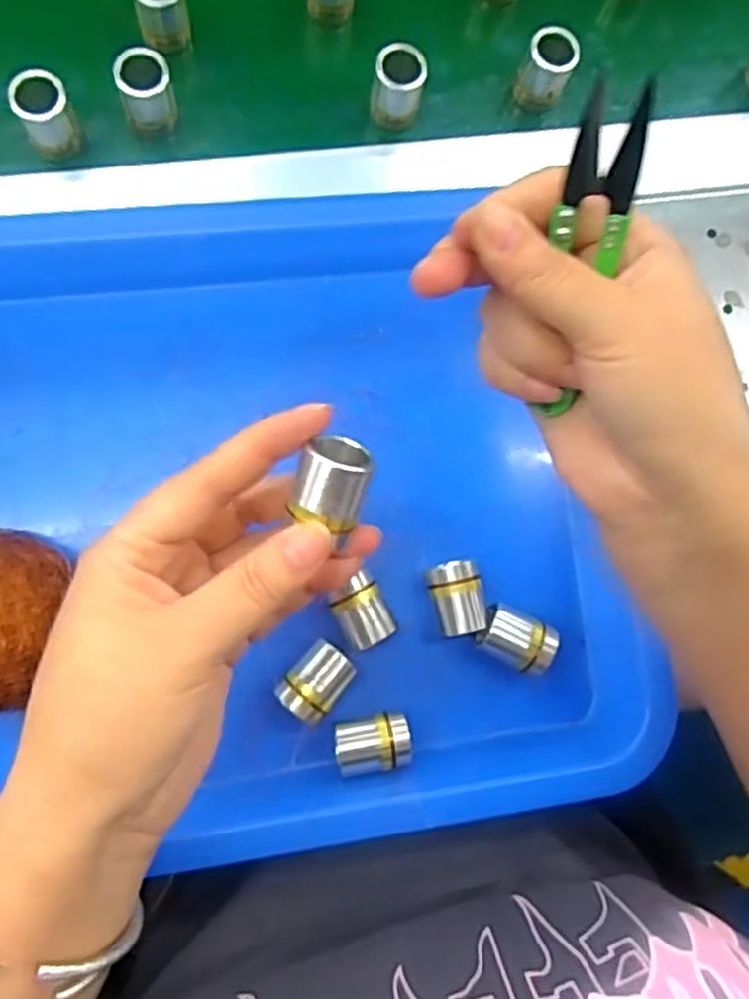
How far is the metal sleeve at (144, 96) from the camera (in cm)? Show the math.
Endpoints: (134, 46), (154, 134)
Real span ≈ 4.0 cm
Apparent span = √((154 − 134)² + (134 − 46)²) = 90 px
Focal length ≈ 730 px
Distance = focal length × real span ÷ apparent span = 730 × 4.0 ÷ 90 = 32.4 cm
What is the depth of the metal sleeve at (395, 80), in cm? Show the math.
Endpoints: (405, 43), (391, 129)
Real span ≈ 4.1 cm
Apparent span = √((405 − 391)² + (129 − 43)²) = 87 px
Distance = focal length × real span ÷ apparent span = 730 × 4.1 ÷ 87 = 34.4 cm
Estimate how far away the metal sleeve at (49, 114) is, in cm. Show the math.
Endpoints: (26, 69), (63, 158)
Real span ≈ 4.2 cm
Apparent span = √((63 − 26)² + (158 − 69)²) = 96 px
Distance = focal length × real span ÷ apparent span = 730 × 4.2 ÷ 96 = 31.9 cm
